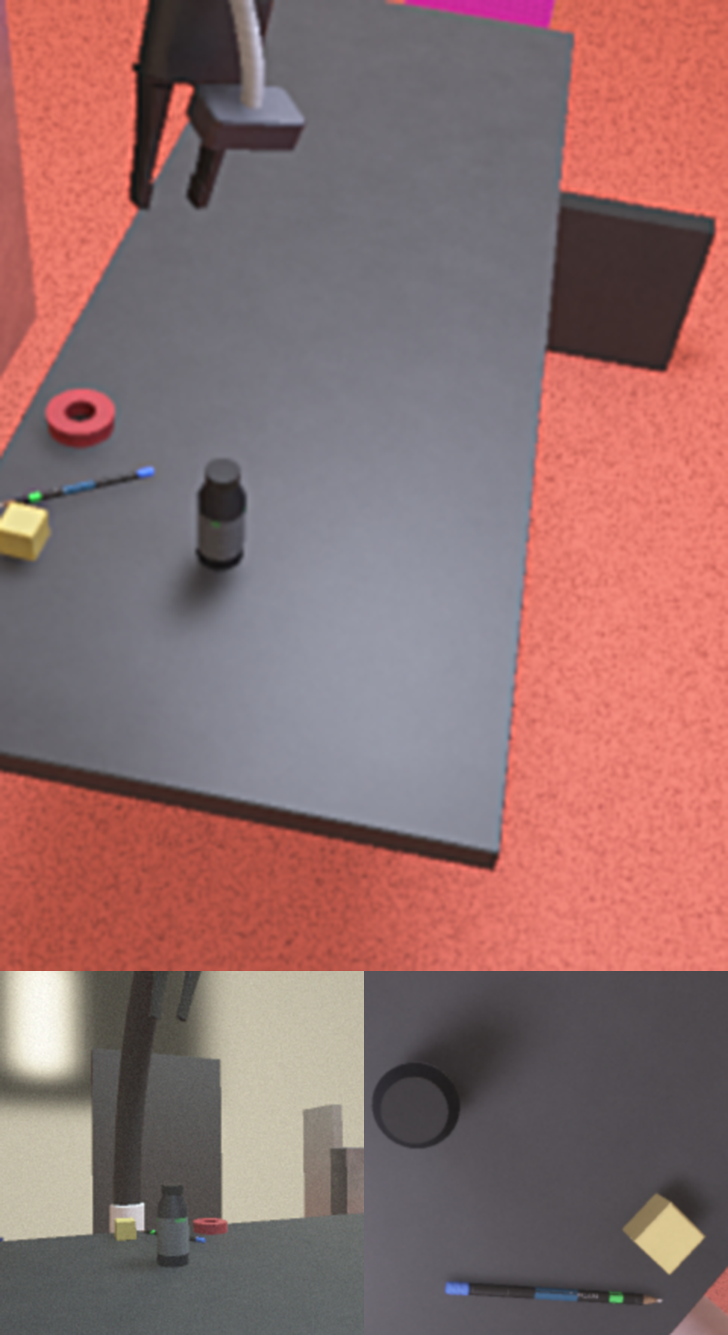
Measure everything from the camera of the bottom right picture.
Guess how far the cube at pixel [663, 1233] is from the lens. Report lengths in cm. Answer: 43.1 centimetres
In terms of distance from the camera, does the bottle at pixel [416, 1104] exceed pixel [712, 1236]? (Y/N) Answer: N
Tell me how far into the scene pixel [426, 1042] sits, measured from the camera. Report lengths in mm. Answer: 427 millimetres
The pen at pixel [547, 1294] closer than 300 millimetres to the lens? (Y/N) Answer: N
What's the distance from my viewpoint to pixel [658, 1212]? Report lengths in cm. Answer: 43.2 centimetres
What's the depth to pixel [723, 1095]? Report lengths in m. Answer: 0.460 metres
